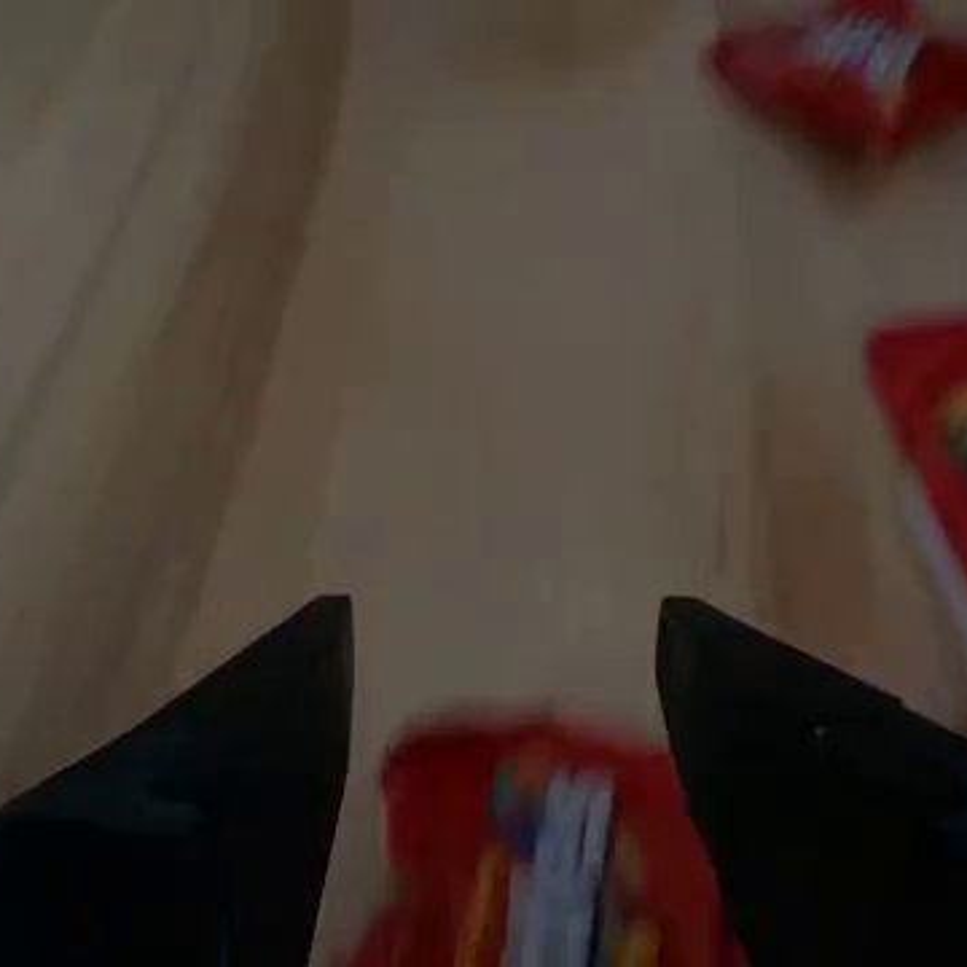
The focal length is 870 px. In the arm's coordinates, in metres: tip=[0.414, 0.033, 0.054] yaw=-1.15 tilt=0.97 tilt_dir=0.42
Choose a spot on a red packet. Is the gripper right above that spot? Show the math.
Red packet: pixel (541, 847)
Spot straight below the gripper: (500, 753)
Error right in the image ~ 0.005 m
Error up in the image ~ -0.015 m
Image right, in the arm's axes = (cos(yaw), sin(yaw)) = (cos(-1.15), sin(-1.15)) = (0.408, -0.913)
Image up, in the arm's axes = (-sin(yaw), cos(yaw)) = (0.913, 0.408)
Move = error right * image right + error up * image up = 0.005 * (0.408, -0.913) + (-0.015) * (0.913, 0.408) = (-0.012, -0.011) m
Target = tip + move = (0.414, 0.033) + (-0.012, -0.011) = (0.402, 0.022) m
Distance to move = sqrt((-0.012)**2 + (-0.011)**2) = 0.016 m
Lined up (within 0.02 m)? 0.016 < 0.02, so yes
